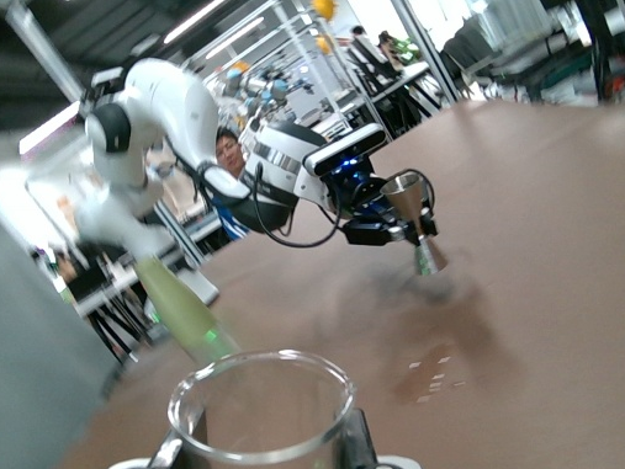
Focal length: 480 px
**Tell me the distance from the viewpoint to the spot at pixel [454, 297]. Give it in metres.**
The spot at pixel [454, 297] sits about 0.60 metres away.

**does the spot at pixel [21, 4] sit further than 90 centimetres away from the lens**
Yes

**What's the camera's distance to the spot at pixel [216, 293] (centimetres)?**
The camera is 129 centimetres from the spot at pixel [216, 293].

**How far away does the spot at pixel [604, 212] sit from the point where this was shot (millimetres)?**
About 573 millimetres.

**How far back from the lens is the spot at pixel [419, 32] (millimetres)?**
Around 1685 millimetres.

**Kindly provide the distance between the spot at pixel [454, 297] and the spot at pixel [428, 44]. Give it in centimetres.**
Straight line: 135 centimetres.

